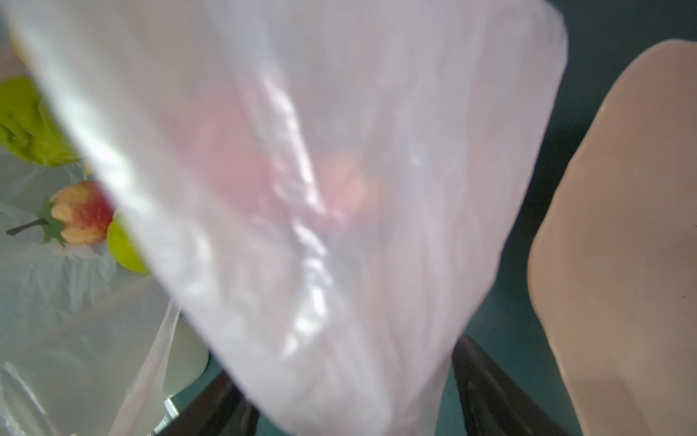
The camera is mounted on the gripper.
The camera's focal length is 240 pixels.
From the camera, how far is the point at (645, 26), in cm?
15.9 cm
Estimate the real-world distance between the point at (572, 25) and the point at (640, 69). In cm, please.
8.6 cm
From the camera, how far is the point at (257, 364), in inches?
3.5 in
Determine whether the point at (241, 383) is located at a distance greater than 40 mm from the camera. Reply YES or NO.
YES
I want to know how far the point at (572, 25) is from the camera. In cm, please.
17.0 cm
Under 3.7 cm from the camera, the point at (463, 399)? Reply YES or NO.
NO
